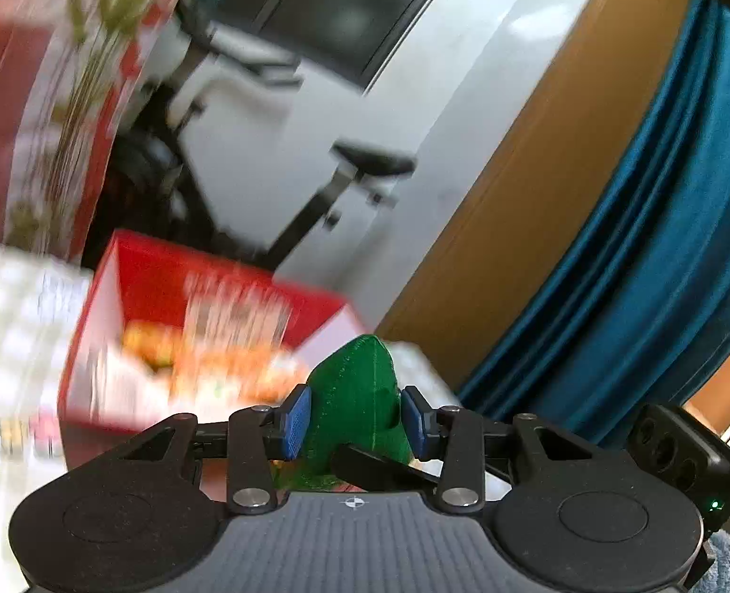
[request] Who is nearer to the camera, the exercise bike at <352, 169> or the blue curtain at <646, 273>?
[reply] blue curtain
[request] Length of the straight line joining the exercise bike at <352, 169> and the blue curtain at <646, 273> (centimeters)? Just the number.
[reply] 80
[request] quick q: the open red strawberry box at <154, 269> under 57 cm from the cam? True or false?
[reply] True
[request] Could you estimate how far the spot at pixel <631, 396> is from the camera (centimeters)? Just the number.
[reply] 57
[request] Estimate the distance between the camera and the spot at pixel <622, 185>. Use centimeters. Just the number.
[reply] 69
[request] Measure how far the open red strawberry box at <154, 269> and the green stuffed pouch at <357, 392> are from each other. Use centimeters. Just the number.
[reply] 30
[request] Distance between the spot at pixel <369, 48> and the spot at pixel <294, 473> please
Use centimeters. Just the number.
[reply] 146
